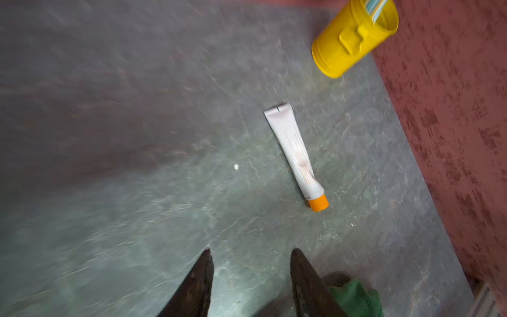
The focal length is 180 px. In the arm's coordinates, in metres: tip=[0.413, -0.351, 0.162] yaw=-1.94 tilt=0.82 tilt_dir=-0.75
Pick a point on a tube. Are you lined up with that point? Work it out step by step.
Tube: pixel (295, 153)
Spot straight below the gripper: (208, 230)
Error right in the image ≈ 0.124 m
Error up in the image ≈ 0.106 m
Image right, in the arm's axes = (cos(yaw), sin(yaw)) = (cos(-1.94), sin(-1.94)) = (-0.361, -0.933)
Image up, in the arm's axes = (-sin(yaw), cos(yaw)) = (0.933, -0.361)
Move = error right × image right + error up × image up = 0.124 × (-0.361, -0.933) + 0.106 × (0.933, -0.361) = (0.054, -0.154) m
New position = tip + move = (0.413, -0.351) + (0.054, -0.154) = (0.467, -0.505) m
Distance to move = √(0.054² + (-0.154)²) = 0.163 m
Lined up (within 0.02 m)? 0.163 ≥ 0.02, so no
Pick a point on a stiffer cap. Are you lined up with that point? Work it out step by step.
Stiffer cap: pixel (318, 204)
Spot straight below the gripper: (208, 230)
Error right in the image ≈ 0.160 m
Error up in the image ≈ 0.033 m
Image right, in the arm's axes = (cos(yaw), sin(yaw)) = (cos(-1.94), sin(-1.94)) = (-0.361, -0.933)
Image up, in the arm's axes = (-sin(yaw), cos(yaw)) = (0.933, -0.361)
Move = error right × image right + error up × image up = 0.160 × (-0.361, -0.933) + 0.033 × (0.933, -0.361) = (-0.027, -0.161) m
New position = tip + move = (0.413, -0.351) + (-0.027, -0.161) = (0.386, -0.512) m
Distance to move = √((-0.027)² + (-0.161)²) = 0.163 m
Lined up (within 0.02 m)? 0.163 ≥ 0.02, so no
